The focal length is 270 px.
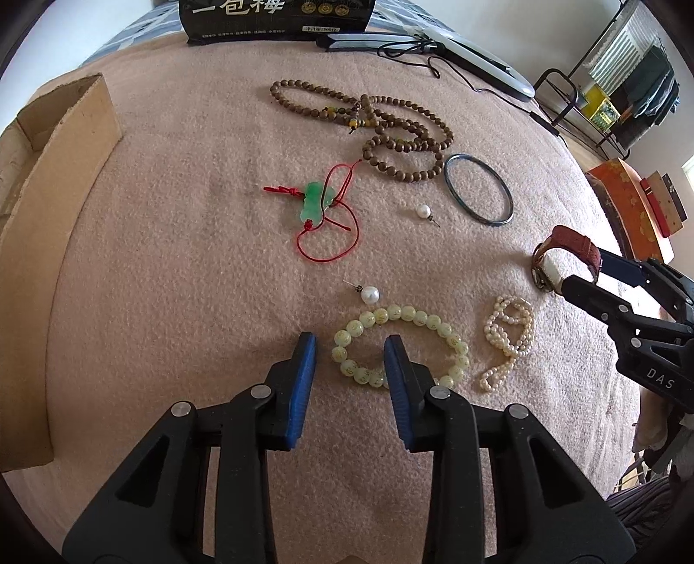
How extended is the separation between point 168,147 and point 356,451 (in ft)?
0.71

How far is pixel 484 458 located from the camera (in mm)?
114

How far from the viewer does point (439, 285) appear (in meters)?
0.15

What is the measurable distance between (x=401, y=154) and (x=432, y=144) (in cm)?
2.6

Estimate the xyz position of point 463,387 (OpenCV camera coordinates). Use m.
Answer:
(0.063, 0.062, 0.127)

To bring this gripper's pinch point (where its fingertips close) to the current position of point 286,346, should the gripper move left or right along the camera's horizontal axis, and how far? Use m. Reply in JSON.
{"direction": "left", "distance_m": 0.027}

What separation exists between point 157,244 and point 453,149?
0.755 feet

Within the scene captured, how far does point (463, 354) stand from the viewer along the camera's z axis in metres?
0.13

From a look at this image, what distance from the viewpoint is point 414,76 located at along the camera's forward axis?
24.8 cm

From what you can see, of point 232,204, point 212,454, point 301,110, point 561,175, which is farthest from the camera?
point 561,175

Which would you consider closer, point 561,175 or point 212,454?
point 212,454

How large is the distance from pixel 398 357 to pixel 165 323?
107mm

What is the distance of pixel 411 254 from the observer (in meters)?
0.15

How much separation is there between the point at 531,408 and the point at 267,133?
260 millimetres

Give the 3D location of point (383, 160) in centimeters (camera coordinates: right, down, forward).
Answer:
(2.5, -7.8, 17.3)

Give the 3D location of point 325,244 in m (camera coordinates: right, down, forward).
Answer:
(-0.011, -0.015, 0.139)

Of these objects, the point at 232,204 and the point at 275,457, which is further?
the point at 232,204

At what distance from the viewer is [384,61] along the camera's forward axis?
249 millimetres

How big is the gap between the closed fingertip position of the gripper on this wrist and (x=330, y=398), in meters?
0.03

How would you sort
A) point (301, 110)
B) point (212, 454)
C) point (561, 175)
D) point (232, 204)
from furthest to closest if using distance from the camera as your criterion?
point (561, 175)
point (301, 110)
point (232, 204)
point (212, 454)

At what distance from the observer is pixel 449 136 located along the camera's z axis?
201 millimetres

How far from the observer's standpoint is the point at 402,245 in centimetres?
15.0

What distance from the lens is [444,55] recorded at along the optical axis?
311mm

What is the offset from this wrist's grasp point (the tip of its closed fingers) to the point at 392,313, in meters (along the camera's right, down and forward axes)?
(0.022, -0.015, 0.001)

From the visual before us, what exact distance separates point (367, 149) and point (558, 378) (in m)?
0.22

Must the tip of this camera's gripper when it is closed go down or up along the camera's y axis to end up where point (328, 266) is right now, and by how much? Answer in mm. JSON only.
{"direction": "up", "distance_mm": 38}

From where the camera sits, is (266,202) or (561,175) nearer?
(266,202)
